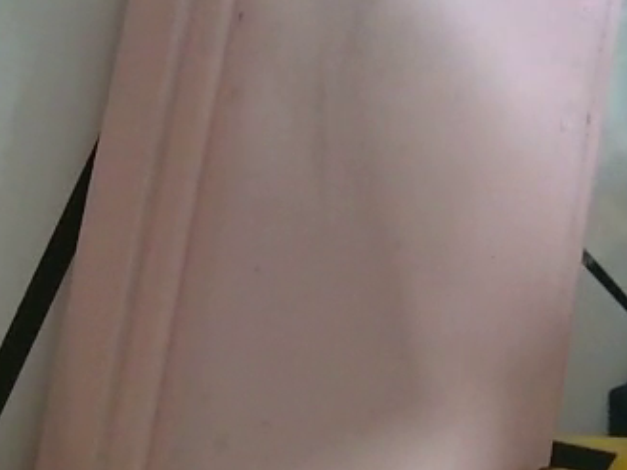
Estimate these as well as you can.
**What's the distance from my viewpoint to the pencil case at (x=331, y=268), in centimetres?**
9.6 centimetres

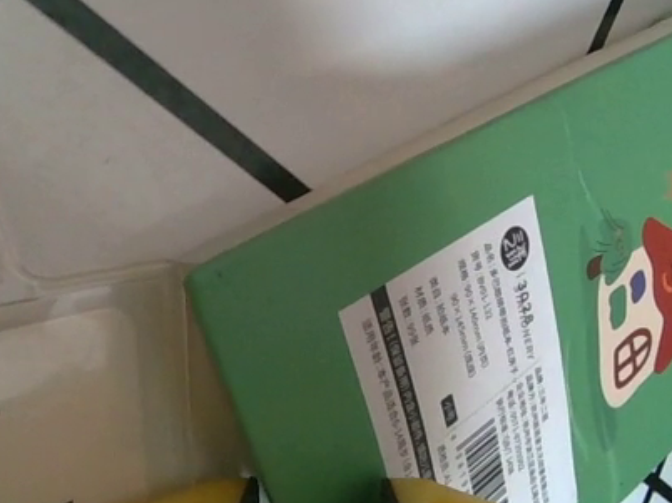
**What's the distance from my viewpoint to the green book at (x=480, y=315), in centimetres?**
9.9 centimetres

